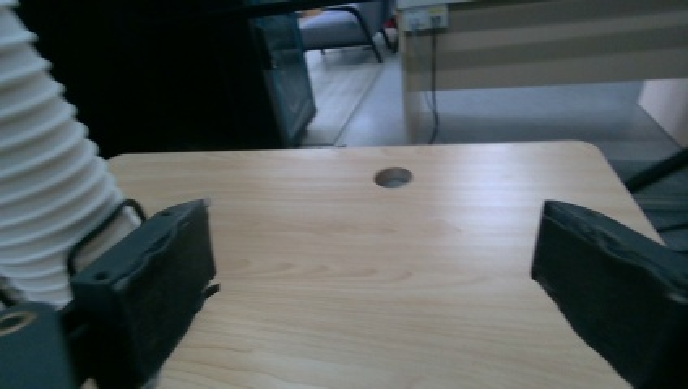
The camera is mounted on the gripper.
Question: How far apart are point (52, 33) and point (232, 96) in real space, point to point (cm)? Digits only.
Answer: 62.0

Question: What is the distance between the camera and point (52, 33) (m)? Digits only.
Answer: 1.127

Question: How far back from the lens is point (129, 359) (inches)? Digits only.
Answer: 2.4

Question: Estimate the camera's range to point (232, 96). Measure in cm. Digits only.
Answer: 154.3

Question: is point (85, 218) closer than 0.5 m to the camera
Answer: Yes

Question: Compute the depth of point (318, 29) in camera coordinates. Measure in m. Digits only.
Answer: 3.145

